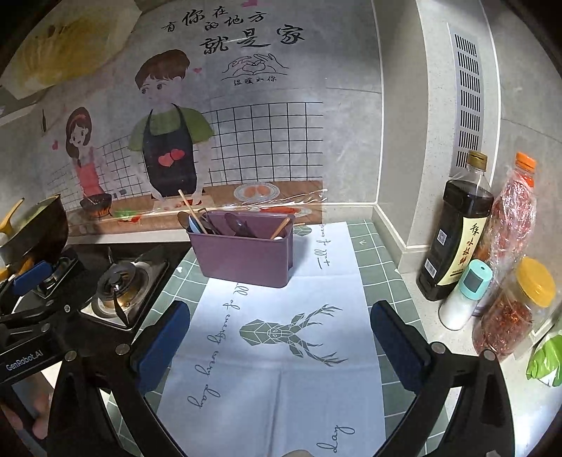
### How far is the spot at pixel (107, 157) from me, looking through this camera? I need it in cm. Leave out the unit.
48.0

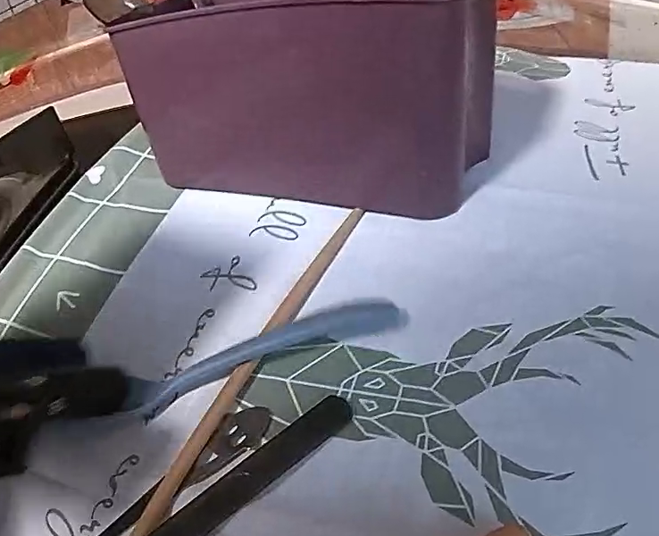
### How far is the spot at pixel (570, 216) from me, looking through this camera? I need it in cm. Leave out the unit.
24.1

